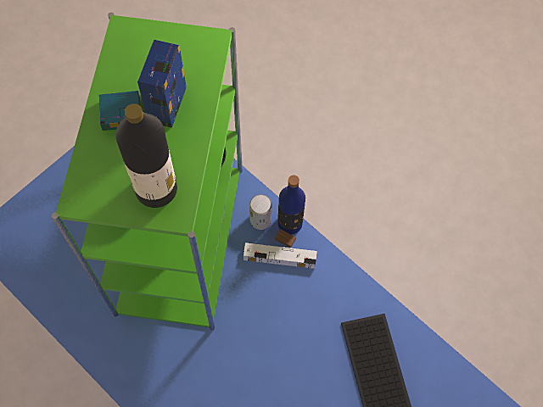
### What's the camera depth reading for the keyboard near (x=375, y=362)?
7.2 feet

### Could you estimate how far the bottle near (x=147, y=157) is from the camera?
4.6 feet

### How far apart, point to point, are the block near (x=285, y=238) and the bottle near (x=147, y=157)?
3.2 feet

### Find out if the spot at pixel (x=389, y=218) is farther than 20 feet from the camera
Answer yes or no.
no

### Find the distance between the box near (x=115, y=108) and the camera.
5.5 feet

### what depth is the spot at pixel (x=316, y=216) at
11.1 feet

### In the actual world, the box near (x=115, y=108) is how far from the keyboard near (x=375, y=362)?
3.4 feet

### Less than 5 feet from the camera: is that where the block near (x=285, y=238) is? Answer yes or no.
no

